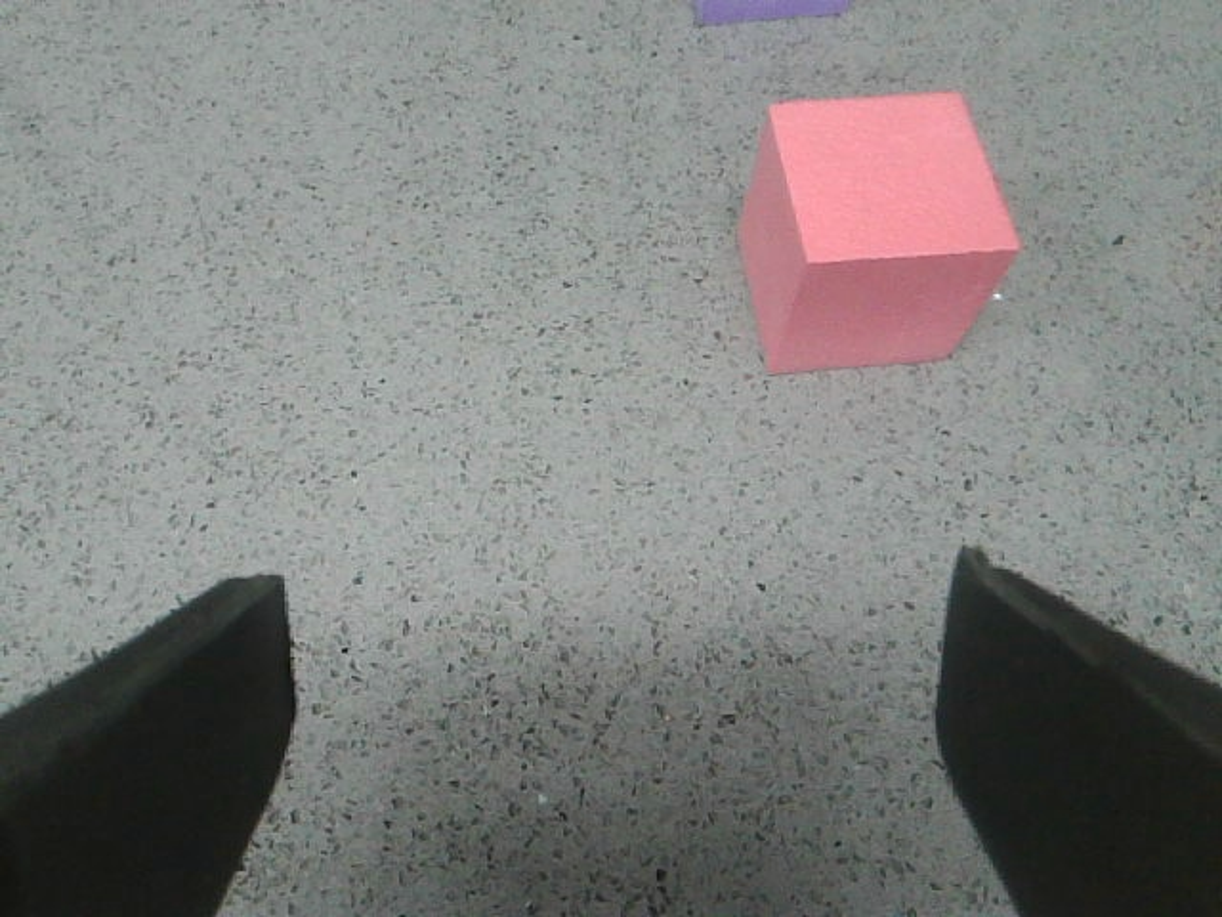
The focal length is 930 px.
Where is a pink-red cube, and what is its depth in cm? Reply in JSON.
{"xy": [875, 230], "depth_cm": 25.6}
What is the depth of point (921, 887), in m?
0.231
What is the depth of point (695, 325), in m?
0.307
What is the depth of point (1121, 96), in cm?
36.4
